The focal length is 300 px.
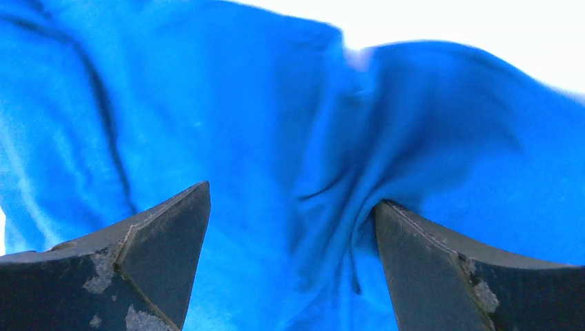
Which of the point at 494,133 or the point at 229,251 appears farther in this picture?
the point at 229,251

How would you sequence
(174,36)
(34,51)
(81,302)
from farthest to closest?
1. (34,51)
2. (174,36)
3. (81,302)

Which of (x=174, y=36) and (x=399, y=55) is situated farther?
(x=174, y=36)

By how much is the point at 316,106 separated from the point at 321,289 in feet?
0.34

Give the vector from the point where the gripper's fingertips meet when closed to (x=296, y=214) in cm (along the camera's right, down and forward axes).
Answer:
(0.5, 0.9, 1.4)

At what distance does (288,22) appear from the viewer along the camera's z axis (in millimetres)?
142

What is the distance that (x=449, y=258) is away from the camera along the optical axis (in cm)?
7.6

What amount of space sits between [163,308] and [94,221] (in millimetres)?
140

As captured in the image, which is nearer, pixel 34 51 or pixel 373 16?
pixel 373 16

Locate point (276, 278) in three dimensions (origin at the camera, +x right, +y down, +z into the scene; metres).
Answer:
(-0.011, 0.067, 0.178)

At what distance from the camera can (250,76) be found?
153 mm

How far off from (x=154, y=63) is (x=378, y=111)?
0.12m

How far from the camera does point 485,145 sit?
13.5cm

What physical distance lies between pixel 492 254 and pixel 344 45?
0.354 feet

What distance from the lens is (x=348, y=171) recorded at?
0.15 metres

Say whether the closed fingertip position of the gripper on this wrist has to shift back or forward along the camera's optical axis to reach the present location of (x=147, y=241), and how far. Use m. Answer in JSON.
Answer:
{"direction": "back", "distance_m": 0.061}

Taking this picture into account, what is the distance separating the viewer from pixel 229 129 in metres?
0.16

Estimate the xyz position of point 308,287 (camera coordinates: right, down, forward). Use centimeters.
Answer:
(0.8, 7.0, 17.2)

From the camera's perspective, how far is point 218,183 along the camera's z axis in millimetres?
174

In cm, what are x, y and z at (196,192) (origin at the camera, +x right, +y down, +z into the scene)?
(-4.5, 1.2, 13.6)

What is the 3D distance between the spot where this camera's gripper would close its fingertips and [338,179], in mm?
28

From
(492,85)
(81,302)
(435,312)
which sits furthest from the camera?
(492,85)

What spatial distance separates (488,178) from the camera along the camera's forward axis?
13.8 cm

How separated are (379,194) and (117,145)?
16.0 cm

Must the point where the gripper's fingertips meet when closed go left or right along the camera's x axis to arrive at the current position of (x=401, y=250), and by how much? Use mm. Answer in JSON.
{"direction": "right", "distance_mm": 43}

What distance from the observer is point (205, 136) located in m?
0.17

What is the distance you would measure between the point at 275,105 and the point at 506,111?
0.346ft
